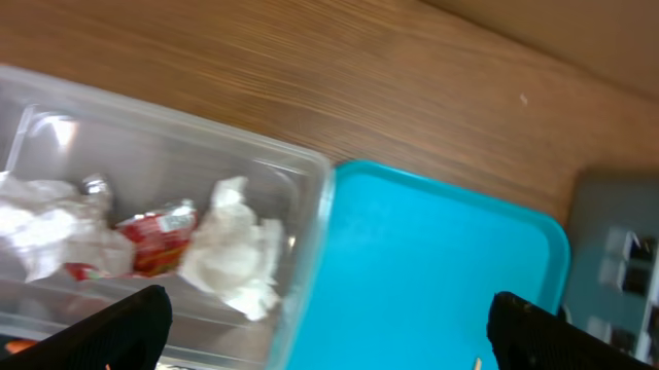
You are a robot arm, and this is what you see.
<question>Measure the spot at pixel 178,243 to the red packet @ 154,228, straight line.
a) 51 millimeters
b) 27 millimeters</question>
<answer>b</answer>
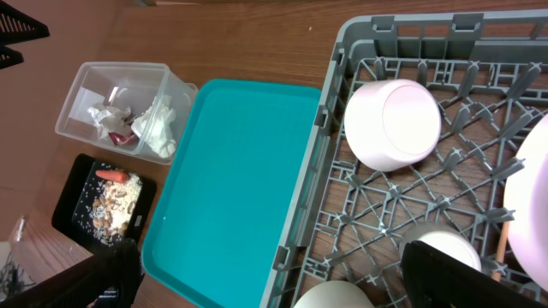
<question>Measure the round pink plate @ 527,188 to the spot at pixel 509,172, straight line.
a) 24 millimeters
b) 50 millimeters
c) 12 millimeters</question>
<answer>a</answer>
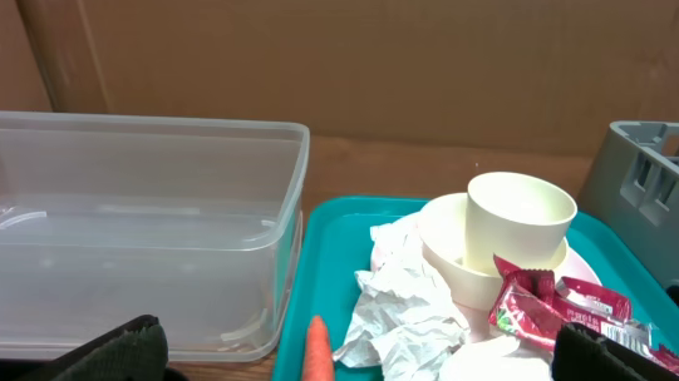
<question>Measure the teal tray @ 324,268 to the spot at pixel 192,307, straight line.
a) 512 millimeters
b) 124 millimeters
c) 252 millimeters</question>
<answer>b</answer>
